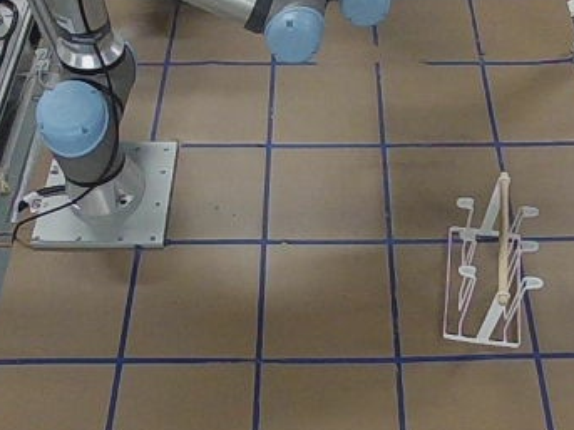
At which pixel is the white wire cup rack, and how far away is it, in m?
(482, 261), 1.151 m
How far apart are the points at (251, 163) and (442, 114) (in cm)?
42.9
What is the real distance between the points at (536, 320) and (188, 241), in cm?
65.8
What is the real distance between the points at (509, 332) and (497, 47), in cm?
73.1
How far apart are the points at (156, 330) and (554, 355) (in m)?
0.694
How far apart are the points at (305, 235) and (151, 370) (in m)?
0.376
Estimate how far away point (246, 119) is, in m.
1.341
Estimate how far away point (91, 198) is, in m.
1.146
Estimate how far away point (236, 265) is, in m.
1.153
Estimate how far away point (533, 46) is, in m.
1.446
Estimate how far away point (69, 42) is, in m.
1.038
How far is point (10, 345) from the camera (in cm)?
107.7
